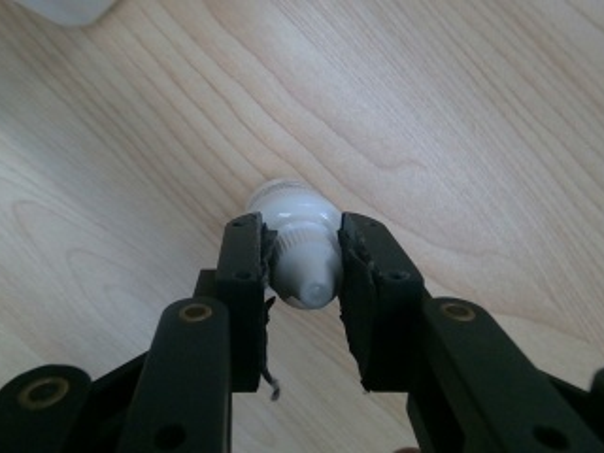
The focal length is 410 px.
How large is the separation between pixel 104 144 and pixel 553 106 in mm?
177

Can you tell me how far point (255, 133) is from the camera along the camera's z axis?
16.1 cm

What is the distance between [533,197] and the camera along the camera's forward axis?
173 mm

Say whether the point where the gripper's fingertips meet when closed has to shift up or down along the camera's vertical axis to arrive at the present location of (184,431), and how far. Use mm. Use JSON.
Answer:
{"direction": "down", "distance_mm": 18}

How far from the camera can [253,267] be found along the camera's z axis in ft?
0.27

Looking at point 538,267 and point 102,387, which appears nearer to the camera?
point 102,387

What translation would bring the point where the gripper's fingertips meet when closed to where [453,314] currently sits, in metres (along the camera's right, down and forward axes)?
(0.027, 0.009, -0.037)

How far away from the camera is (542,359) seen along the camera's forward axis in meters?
0.19

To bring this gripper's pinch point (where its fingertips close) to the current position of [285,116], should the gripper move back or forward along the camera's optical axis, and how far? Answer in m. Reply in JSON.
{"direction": "forward", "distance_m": 0.048}

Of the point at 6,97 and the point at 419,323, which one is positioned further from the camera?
the point at 6,97

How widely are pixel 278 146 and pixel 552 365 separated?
151mm

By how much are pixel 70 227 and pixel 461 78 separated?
16.7cm

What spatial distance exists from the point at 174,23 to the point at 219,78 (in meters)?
0.03

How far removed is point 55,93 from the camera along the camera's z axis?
0.15m

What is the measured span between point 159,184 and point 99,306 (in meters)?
0.06

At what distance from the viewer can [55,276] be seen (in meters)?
0.17

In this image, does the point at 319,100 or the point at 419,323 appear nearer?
the point at 419,323

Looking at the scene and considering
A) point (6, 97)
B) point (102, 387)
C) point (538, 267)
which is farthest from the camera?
point (538, 267)

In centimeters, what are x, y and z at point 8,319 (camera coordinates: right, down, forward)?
(-12.7, 4.1, 16.7)

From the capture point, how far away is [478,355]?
6.3 cm

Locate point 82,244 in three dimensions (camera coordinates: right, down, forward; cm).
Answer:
(-9.2, 0.7, 16.4)

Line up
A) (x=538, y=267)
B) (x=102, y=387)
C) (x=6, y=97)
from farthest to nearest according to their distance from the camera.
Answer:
(x=538, y=267) > (x=6, y=97) > (x=102, y=387)

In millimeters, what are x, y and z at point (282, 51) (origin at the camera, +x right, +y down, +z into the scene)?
(-8, -67, 156)

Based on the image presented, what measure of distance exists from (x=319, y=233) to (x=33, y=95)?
5.12 inches

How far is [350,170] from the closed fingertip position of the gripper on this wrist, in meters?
0.06

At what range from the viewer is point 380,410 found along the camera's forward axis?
0.607 ft

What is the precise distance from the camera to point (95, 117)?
0.15m
